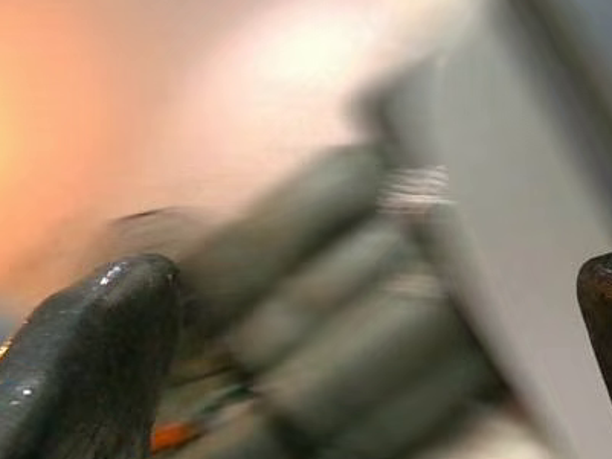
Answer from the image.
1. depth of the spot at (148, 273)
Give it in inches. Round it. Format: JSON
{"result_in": 4}
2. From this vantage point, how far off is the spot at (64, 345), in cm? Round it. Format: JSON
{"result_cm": 7}
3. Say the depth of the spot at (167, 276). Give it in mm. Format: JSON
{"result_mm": 95}
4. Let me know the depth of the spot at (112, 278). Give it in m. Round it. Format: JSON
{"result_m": 0.08}
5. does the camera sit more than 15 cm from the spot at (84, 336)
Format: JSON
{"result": false}
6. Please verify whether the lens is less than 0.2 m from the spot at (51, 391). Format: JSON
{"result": true}
